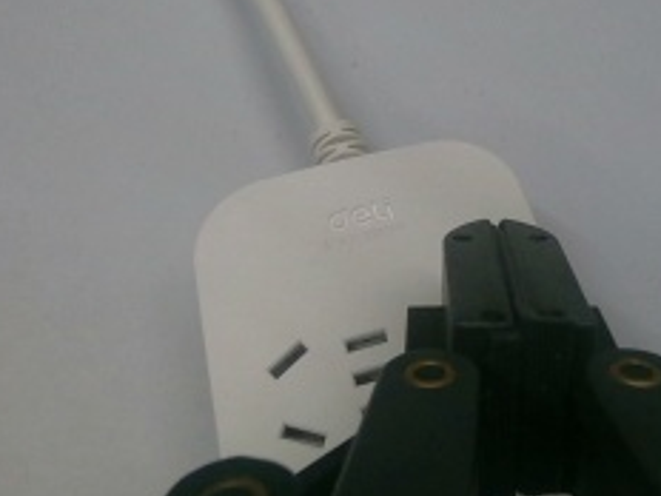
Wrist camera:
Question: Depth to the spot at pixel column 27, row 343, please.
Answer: 152 mm.

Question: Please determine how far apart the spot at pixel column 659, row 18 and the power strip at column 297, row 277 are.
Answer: 141 mm.

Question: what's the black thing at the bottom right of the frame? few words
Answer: the robot's gripper

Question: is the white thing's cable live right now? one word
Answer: Unknown

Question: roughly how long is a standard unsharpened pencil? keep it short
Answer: about 19 cm

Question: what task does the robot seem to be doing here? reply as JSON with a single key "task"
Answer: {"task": "moving the gripper over a power strip, possibly to grasp it or work at its sockets"}

